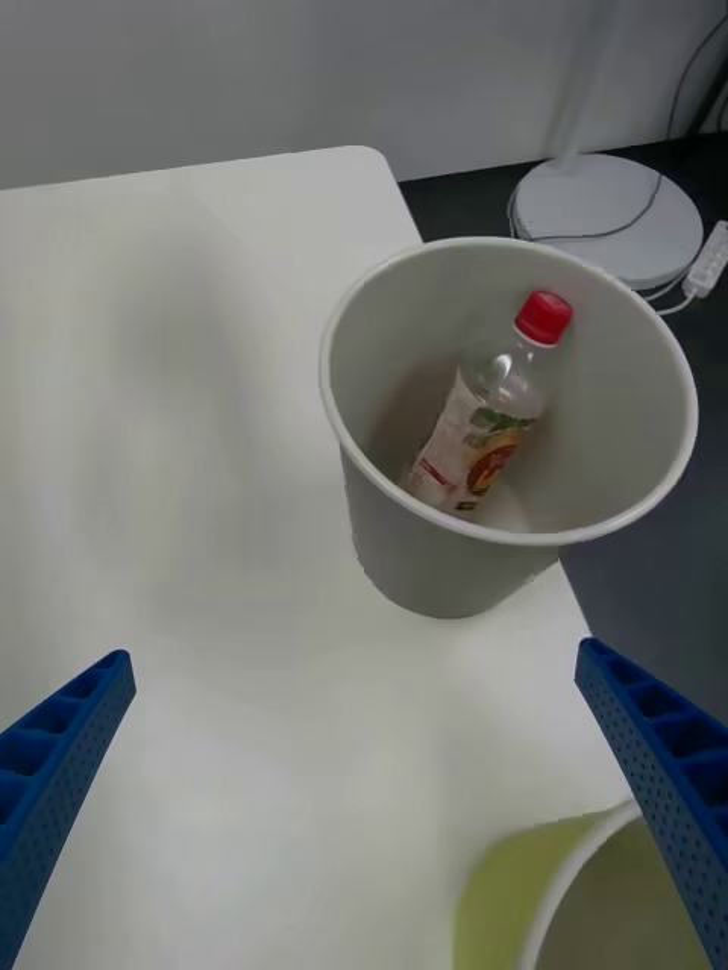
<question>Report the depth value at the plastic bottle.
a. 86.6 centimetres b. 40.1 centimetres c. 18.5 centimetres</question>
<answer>b.</answer>
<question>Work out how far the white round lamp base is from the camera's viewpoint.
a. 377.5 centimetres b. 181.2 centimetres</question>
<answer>b.</answer>
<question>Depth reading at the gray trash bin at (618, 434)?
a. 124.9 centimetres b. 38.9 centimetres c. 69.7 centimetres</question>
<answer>b.</answer>
